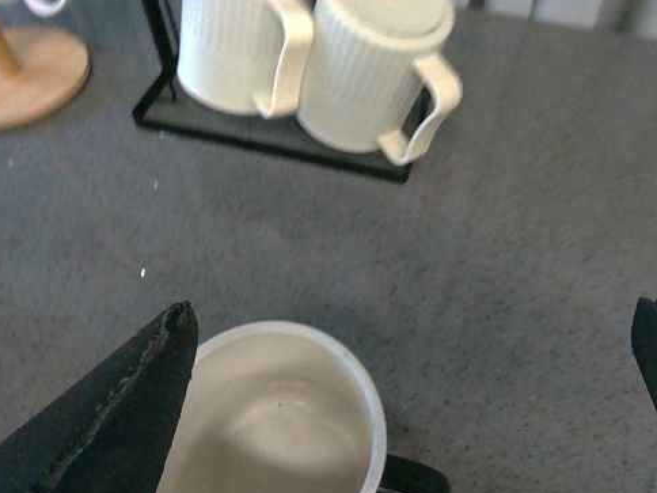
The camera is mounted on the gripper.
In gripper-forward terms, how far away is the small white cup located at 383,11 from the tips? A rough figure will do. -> It's 0.22 m.
